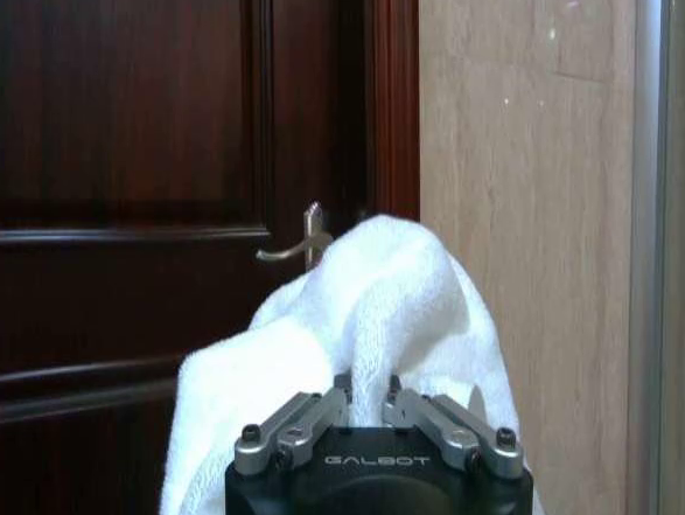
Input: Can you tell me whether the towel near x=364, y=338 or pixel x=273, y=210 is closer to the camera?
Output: the towel near x=364, y=338
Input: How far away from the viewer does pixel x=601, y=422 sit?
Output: 72.5 centimetres
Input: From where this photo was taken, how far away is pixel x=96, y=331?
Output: 52.8 centimetres
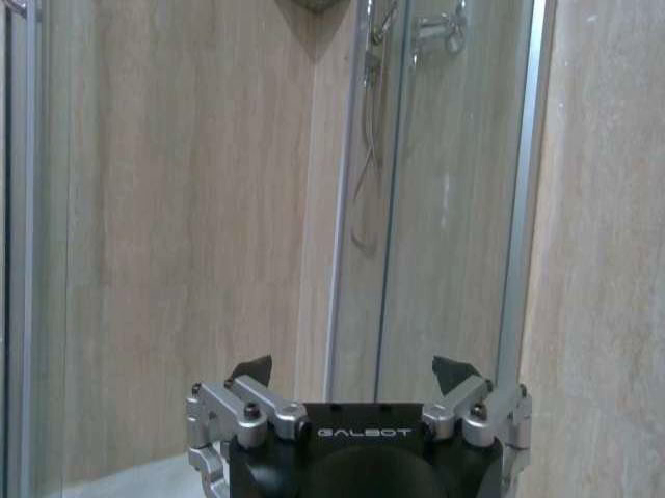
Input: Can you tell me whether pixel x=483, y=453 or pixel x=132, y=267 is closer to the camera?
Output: pixel x=483, y=453
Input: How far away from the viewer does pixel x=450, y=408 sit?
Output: 13.6 centimetres
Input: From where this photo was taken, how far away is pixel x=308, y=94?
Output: 136.8 centimetres
